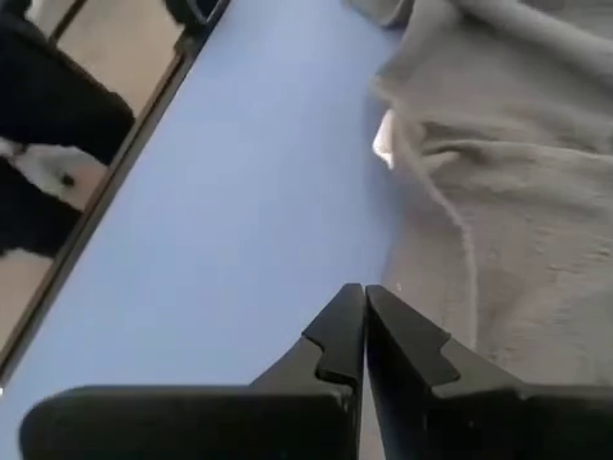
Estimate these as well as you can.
how far away is the surface at (261, 225) from the camera in this shot
Tell me briefly.
Answer: The camera is 26.4 centimeters from the surface at (261, 225).
how far away is the surface at (75, 357) from the camera in this shot
Tell me briefly.
Answer: The camera is 24.4 centimeters from the surface at (75, 357).
how far away is the surface at (133, 155) from the camera in this shot
Tell me briefly.
Answer: The camera is 32.0 centimeters from the surface at (133, 155).
how far away is the surface at (339, 364) from the camera in this shot
Tell me briefly.
Answer: The camera is 6.3 centimeters from the surface at (339, 364).
how far away is the surface at (522, 194) from the camera in this shot
Tell me briefly.
Answer: The camera is 22.9 centimeters from the surface at (522, 194).
how far away is the surface at (410, 175) from the camera in this shot
Tell me briefly.
Answer: The camera is 23.9 centimeters from the surface at (410, 175).
How far is the surface at (326, 372) from me, looking through this camera? Tell me briefly.
Answer: About 6.1 centimeters from the camera.
